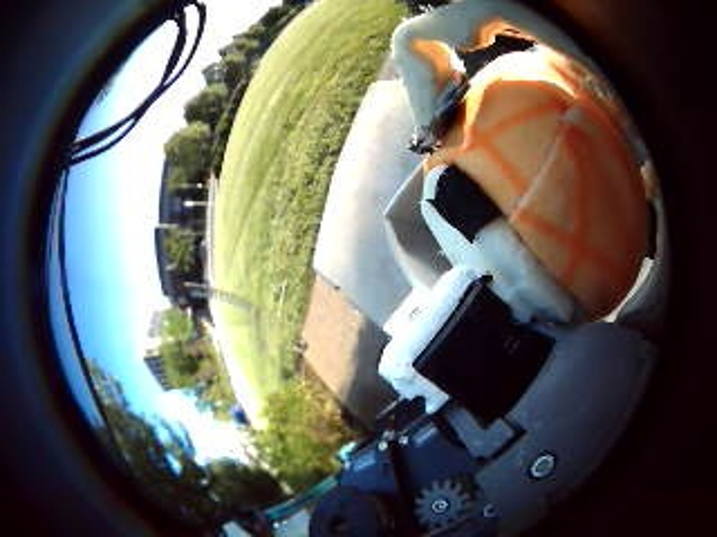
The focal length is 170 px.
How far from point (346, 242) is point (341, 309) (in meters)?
0.962

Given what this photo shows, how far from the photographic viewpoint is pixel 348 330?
1275 mm

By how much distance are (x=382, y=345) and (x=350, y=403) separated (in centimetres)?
93.3

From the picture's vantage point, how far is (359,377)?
49.66 inches

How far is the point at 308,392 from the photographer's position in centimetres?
165.9

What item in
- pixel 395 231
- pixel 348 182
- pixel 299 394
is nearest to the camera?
pixel 395 231

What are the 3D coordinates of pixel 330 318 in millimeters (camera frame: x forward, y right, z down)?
(1409, -226, 464)

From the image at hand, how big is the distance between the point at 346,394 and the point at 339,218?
171.1 centimetres

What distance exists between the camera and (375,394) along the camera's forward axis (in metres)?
1.175

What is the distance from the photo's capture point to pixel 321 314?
1.494 meters

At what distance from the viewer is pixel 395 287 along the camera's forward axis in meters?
0.355

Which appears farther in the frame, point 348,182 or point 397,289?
point 348,182

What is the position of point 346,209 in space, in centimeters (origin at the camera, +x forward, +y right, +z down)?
(41.9, -2.8, -14.0)

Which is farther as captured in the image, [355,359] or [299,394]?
[299,394]

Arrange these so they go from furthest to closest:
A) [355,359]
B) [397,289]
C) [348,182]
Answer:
[355,359] > [348,182] > [397,289]

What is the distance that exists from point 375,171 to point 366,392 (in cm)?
157.6

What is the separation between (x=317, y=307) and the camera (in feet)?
5.020

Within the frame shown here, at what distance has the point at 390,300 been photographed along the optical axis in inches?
14.45

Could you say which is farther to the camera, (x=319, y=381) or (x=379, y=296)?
(x=319, y=381)

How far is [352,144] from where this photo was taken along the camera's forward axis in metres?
0.380

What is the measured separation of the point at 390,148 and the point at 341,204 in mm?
182

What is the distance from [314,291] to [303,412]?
138.0 centimetres

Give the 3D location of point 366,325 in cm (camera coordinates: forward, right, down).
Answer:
(114.4, 6.4, 42.4)
